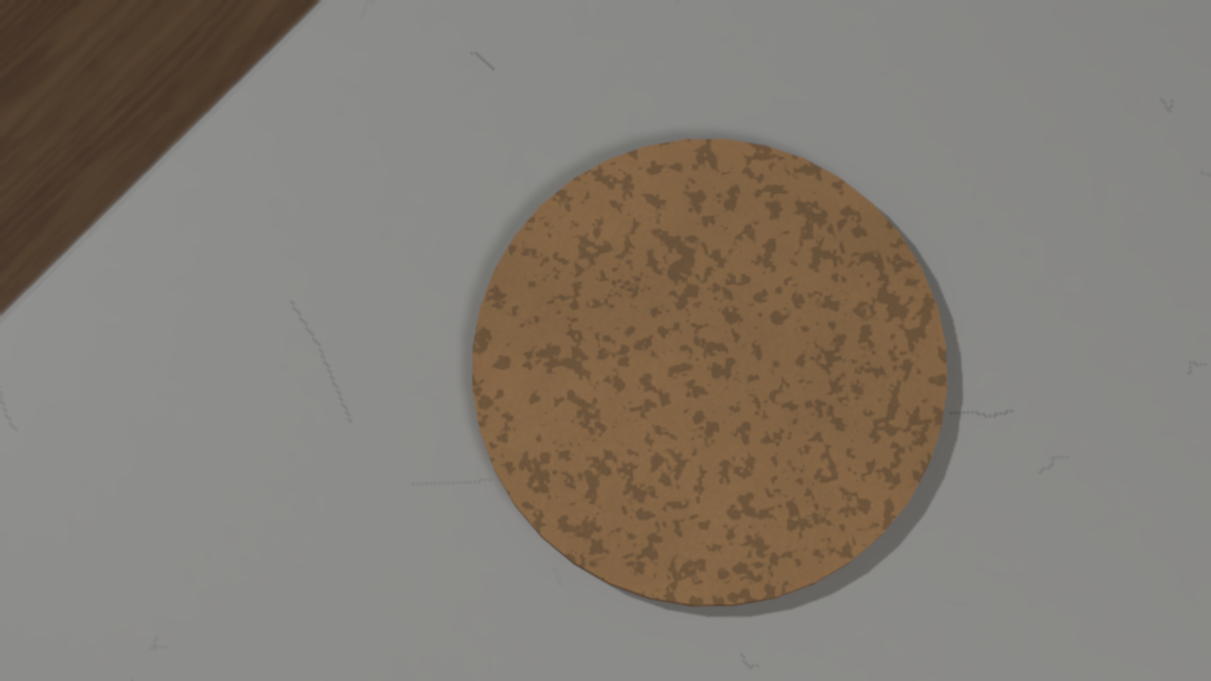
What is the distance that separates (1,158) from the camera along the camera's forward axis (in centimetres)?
141.3

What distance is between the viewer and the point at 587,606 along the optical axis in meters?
0.451

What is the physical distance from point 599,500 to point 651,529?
0.46 inches

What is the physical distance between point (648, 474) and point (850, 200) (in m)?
0.069

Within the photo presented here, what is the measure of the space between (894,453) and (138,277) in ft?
0.510

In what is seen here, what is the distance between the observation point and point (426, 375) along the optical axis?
460 millimetres

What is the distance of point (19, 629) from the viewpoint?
1.474ft

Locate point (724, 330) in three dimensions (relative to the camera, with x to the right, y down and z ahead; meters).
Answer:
(0.024, -0.002, 0.458)

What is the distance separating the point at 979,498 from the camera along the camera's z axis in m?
0.456

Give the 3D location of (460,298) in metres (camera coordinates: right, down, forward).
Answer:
(-0.029, -0.008, 0.463)

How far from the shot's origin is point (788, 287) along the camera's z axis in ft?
1.509

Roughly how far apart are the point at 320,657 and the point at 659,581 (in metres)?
0.068

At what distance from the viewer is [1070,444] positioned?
0.458 meters

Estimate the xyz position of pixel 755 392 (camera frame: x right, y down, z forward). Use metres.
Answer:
(0.030, 0.010, 0.456)

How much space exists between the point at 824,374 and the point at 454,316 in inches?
2.95

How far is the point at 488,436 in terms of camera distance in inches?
17.85

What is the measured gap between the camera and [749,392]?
17.93 inches
